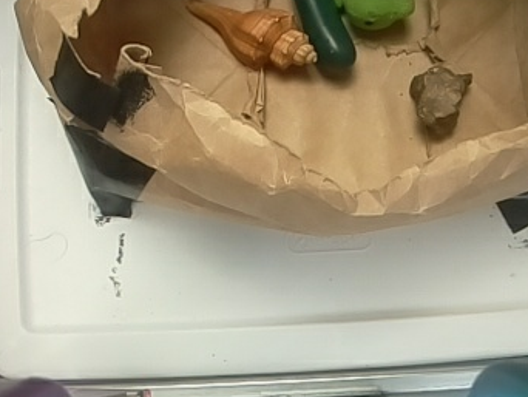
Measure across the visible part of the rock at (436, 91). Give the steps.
Physical size ~ 3.4 cm
Edge pixels: (423, 127), (446, 67)
Apparent size = sqrt((446 - 423)**2 + (127 - 67)**2) = 64 px
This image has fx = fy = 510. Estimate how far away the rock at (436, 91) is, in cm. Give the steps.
Distance = focal length * physical size / apparent size = 510 * 3.4 / 64 = 27.1 cm
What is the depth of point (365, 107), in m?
0.299
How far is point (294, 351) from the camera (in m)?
0.283
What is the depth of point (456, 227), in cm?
28.6
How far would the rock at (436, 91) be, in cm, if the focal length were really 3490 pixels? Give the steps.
Distance = focal length * physical size / apparent size = 3490 * 3.4 / 64 = 185.4 cm
